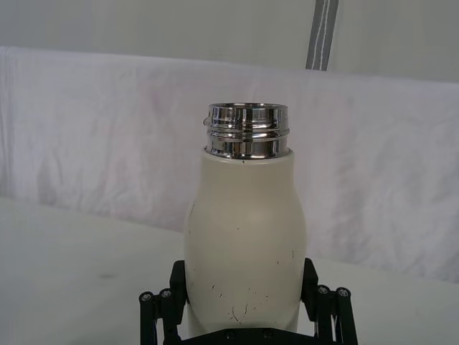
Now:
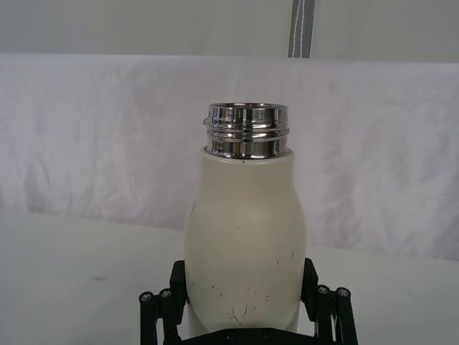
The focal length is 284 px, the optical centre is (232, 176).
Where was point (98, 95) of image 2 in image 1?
[116, 94]
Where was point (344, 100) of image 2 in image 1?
[360, 115]
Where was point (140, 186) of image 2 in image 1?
[150, 187]
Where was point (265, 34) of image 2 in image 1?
[283, 44]
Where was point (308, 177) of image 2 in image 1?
[319, 190]
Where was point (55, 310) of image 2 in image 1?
[60, 304]
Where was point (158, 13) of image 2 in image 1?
[180, 18]
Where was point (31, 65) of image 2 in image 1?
[54, 62]
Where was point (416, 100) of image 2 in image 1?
[433, 119]
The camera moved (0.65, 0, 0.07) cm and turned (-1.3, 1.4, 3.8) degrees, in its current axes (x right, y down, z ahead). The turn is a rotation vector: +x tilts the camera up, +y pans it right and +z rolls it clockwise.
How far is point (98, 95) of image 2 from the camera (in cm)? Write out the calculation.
Same point in image 1: (116, 94)
Lens distortion: small
With the camera's turn undone = (116, 94) rotated by (1.3, -1.4, -3.8) degrees = (102, 94)
Shift in x = 102 - 98 = 4 px, too small to triangulate
Depth by eye ~ 54.4 cm
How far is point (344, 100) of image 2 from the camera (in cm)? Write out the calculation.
Same point in image 1: (360, 115)
Lens distortion: small
With the camera's turn undone = (360, 115) rotated by (1.3, -1.4, -3.8) degrees = (348, 101)
Shift in x = 348 - 344 = 4 px, too small to triangulate
Depth by eye ~ 47.3 cm
